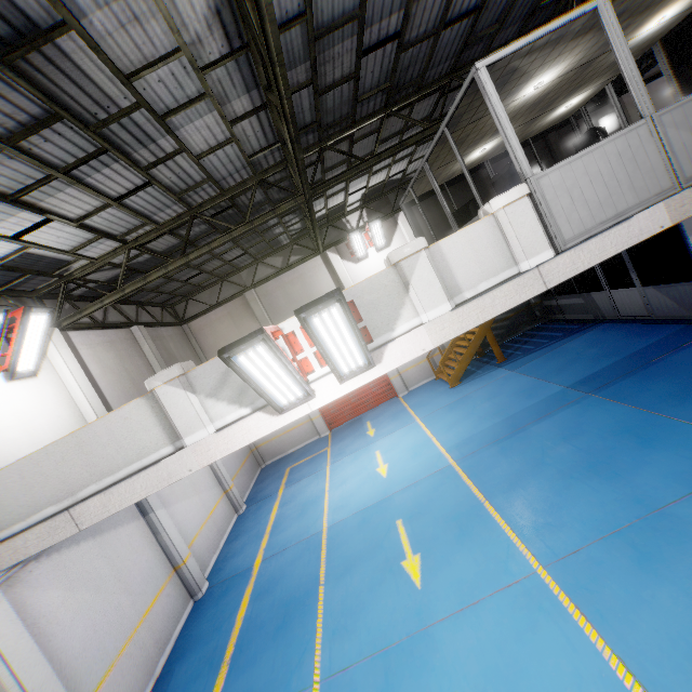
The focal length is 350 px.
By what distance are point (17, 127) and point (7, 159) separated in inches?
27.1

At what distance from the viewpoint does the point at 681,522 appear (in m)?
4.97

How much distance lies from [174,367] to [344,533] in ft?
20.4

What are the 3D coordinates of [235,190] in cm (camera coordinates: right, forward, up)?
(-288, 898, 403)

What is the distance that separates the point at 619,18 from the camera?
226 inches

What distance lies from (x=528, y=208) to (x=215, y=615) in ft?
34.8

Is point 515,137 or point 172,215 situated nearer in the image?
point 515,137

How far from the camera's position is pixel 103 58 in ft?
14.3

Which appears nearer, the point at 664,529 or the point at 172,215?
the point at 664,529

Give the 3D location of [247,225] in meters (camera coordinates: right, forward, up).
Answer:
(-2.60, 9.09, 3.17)

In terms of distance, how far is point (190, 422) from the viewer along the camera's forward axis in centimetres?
519

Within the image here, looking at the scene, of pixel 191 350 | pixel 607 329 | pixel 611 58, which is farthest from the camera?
pixel 191 350

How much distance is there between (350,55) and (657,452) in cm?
937

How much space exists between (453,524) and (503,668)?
2.82m

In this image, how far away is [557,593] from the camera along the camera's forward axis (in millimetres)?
4902

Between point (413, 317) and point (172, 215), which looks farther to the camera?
point (172, 215)

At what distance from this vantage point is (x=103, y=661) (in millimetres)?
6406

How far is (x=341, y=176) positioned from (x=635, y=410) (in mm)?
8927

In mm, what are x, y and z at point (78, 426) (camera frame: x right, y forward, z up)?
(-6484, 8383, -1952)

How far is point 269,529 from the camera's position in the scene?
10867 mm

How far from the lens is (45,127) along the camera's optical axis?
4836 millimetres

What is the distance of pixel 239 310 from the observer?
1681cm

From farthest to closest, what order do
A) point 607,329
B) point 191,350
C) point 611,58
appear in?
point 191,350, point 607,329, point 611,58
